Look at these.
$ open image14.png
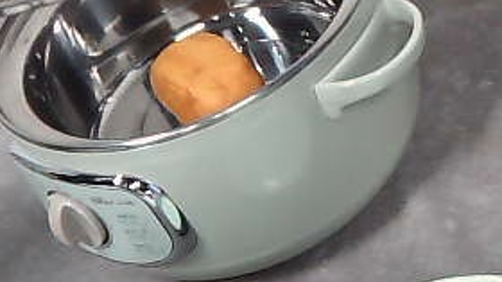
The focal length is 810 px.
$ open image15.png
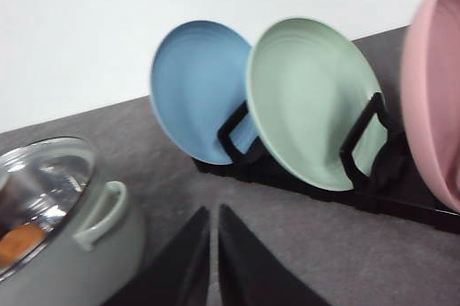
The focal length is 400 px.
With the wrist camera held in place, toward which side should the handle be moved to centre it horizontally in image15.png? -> right
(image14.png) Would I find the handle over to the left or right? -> right
